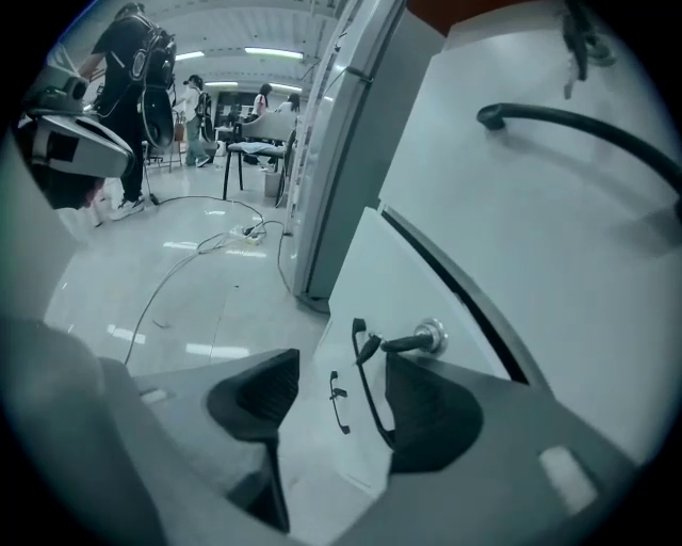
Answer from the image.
Input: Kindly provide the distance between the spot at x=435, y=255 and the spot at x=369, y=285. (in cm) No need to be exact. Say it as you would aloud.
Output: Six centimetres
Input: Distance between the spot at x=315, y=148 and the lock at x=419, y=341 please
(in cm) No need to be exact. Say it as you would aloud.
Output: Forty-three centimetres
Input: Where along the depth axis is the lock at x=419, y=341, counting from the camera (cm)? No need to be exact. Say it as you would aloud.
Output: Nine centimetres
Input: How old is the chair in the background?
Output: Can't tell from the photo.
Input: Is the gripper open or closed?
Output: The gripper is open, with a gap between its two jaws.
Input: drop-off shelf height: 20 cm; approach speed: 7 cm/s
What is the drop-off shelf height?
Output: The drop-off shelf height is 20 cm.
Input: Does the camera see the spot at x=444, y=158 from a shorter distance than the spot at x=402, y=220? Yes or no?
Output: Yes
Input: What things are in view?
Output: Gripper jaws, white cabinet, dark handles, keys, cables, chair, people, ceiling lights.
